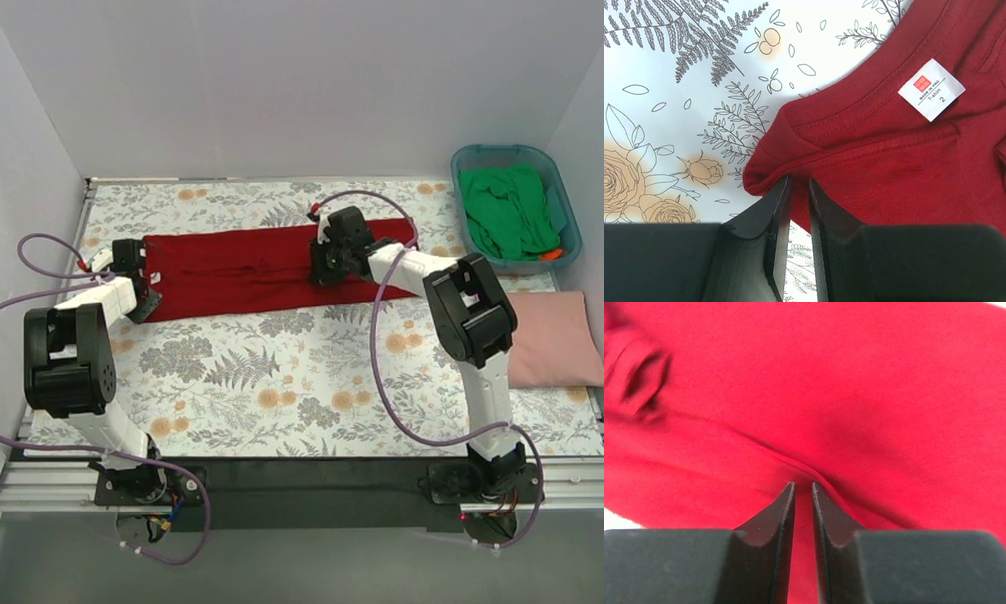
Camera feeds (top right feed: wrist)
Set the gripper width for the white neck label near (930, 88): how wide is it? Tell me briefly. That'd be about 1.0 in.
What's the distance from my viewpoint to the collar near (854, 113)? Tell me briefly. It's 5.5 in away.
